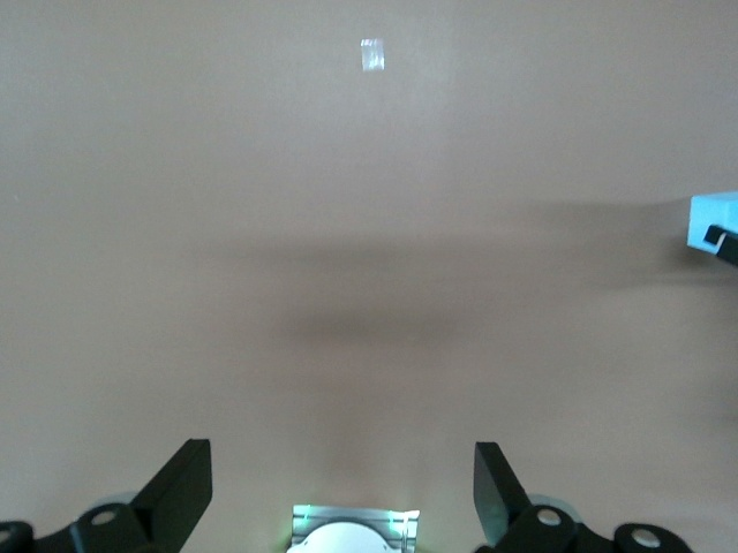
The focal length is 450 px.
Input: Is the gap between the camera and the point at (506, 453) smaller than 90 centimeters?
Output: yep
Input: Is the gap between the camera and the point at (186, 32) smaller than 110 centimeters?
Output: yep
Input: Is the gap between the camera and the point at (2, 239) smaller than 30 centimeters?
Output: nope
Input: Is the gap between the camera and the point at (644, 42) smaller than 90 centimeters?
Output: yep
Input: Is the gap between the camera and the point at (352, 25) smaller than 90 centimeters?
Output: yep
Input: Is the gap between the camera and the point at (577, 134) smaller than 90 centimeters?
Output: yep
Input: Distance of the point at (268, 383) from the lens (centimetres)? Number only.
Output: 63.2
